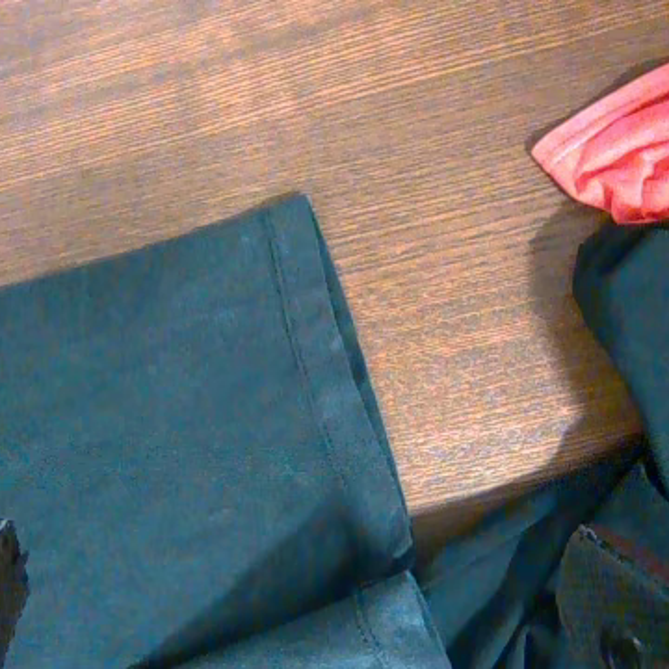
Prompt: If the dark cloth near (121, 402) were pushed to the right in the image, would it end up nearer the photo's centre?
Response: Yes

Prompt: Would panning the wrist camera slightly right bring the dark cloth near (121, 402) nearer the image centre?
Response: No

